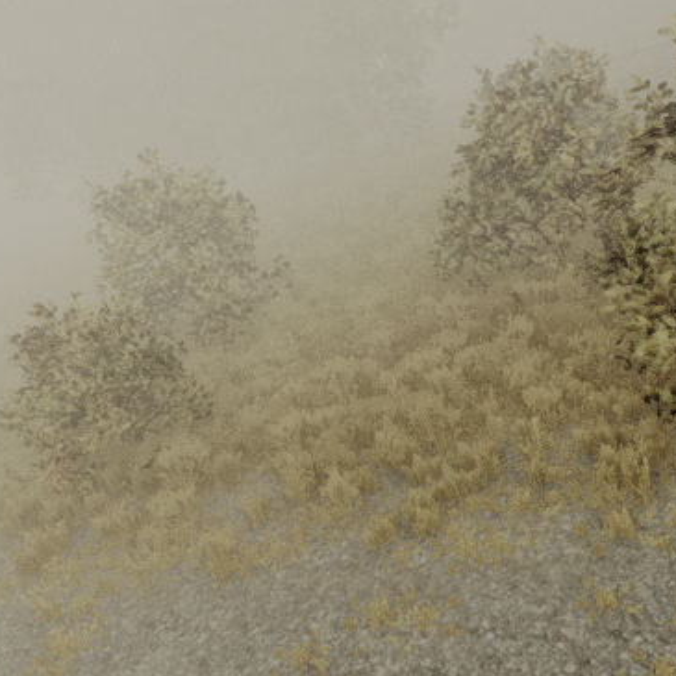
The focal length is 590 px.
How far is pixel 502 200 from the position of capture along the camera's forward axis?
842cm

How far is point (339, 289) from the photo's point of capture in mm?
12852

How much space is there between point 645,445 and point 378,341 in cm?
488

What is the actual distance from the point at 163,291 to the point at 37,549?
5.43m

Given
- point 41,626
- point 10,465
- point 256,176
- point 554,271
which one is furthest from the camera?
point 256,176

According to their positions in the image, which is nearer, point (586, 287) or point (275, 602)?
point (275, 602)

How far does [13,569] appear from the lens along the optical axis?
287 inches

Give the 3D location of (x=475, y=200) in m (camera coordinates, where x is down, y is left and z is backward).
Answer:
(-2.35, -2.37, -9.87)

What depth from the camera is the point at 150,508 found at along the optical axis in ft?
22.5

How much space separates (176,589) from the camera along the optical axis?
19.6 feet

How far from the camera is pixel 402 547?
5.25 meters

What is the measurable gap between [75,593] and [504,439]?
4.76 m

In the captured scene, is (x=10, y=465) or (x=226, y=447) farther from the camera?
(x=10, y=465)

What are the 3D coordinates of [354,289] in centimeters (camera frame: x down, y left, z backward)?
(-102, -39, -1220)

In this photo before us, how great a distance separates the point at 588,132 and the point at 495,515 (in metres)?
6.16

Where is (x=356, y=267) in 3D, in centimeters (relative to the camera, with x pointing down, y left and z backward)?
(-165, -48, -1369)

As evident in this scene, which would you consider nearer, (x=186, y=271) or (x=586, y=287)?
(x=586, y=287)

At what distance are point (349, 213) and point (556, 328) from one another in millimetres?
12003

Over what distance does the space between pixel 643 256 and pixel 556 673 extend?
3402mm

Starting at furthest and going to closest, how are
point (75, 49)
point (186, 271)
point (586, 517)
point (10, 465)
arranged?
point (75, 49)
point (186, 271)
point (10, 465)
point (586, 517)

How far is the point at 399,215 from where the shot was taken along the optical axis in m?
17.5

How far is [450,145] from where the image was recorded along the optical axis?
2582 centimetres
